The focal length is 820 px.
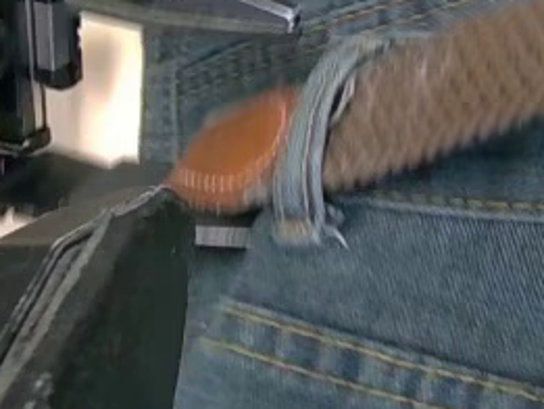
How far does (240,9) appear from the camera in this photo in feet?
0.57

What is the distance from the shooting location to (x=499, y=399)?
0.445ft

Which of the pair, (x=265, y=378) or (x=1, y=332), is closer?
(x=1, y=332)

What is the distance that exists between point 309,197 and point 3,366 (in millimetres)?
94

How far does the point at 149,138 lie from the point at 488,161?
0.390ft

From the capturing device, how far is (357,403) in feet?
0.49

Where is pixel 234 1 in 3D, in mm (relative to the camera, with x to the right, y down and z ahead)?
(-8, -42, 172)

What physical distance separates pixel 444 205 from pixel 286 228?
3.2 centimetres

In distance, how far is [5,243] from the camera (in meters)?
0.08

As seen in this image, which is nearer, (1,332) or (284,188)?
(1,332)

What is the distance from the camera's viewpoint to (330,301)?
0.16 metres

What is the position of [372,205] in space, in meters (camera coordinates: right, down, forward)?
(0.019, 0.000, 0.158)

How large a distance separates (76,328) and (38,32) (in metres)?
0.14

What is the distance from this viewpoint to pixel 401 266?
152 mm

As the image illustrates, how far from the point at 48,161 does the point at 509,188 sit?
0.407ft

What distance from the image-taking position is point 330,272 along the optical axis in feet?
0.53

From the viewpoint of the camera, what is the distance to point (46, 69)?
20.2 centimetres

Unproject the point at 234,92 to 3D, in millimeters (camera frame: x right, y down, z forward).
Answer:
(-10, -30, 221)

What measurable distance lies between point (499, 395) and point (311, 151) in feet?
0.18

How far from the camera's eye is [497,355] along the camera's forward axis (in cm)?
13.9
